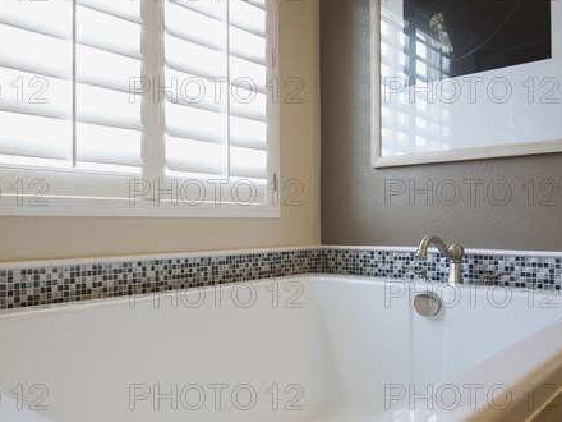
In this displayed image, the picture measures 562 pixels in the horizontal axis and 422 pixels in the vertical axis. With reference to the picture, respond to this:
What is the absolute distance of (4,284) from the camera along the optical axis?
1305 millimetres

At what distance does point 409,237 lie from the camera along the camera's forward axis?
6.77ft

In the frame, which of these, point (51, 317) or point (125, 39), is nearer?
point (51, 317)

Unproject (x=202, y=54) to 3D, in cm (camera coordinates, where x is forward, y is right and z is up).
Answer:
(184, -28, 55)

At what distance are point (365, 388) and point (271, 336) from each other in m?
0.39

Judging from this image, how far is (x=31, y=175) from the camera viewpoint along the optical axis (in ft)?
4.60

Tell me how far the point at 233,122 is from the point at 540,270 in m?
1.17

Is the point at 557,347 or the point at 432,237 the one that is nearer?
the point at 557,347

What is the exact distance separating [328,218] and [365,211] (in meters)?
0.20

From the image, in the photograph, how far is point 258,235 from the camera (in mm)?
2045

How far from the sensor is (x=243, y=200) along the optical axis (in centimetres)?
197

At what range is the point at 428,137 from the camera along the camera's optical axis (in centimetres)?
201

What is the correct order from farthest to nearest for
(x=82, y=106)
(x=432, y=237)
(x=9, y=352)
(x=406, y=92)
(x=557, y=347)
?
(x=406, y=92) → (x=432, y=237) → (x=82, y=106) → (x=9, y=352) → (x=557, y=347)

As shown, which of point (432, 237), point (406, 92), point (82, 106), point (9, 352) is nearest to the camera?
point (9, 352)

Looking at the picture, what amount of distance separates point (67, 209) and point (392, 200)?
1.24 metres

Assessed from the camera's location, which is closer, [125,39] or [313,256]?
[125,39]

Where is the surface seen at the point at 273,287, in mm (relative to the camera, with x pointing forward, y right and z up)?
(1818, -25, -266)

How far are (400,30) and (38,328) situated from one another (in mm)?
1710

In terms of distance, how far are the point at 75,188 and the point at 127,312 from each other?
40cm

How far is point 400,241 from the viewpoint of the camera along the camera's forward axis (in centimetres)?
209

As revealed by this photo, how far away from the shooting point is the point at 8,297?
1.31m

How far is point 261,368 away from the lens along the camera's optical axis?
5.48 ft

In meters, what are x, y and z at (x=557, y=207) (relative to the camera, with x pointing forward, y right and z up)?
(1.75, 0.90, 0.01)
